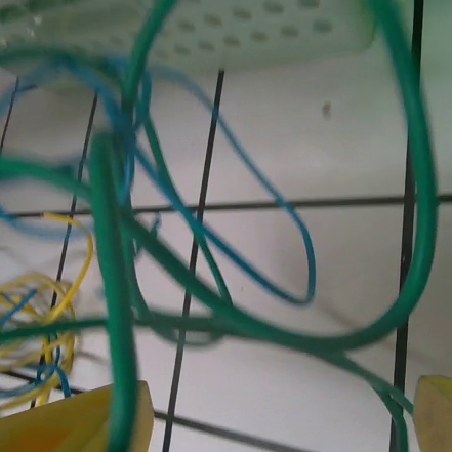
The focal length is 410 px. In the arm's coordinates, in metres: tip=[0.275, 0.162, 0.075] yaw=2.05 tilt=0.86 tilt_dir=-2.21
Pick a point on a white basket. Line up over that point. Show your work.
White basket: at (208, 35)
Spot straight below the gripper: (362, 387)
Gap right in the image: about -0.048 m
Gap up in the image: about 0.151 m
Image right, in the arm's axes = (cos(yaw), sin(yaw)) = (cos(2.05), sin(2.05)) = (-0.461, 0.887)
Image up, in the arm's axes = (-sin(yaw), cos(yaw)) = (-0.887, -0.461)
Move = gap right * image right + gap up * image up = -0.048 * (-0.461, 0.887) + 0.151 * (-0.887, -0.461) = (-0.112, -0.112) m
New position = tip + move = (0.275, 0.162) + (-0.112, -0.112) = (0.163, 0.050) m
Distance to move = sqrt((-0.112)^2 + (-0.112)^2) = 0.158 m
Already lined up (within 0.02 m)? 0.158 >= 0.02, so no
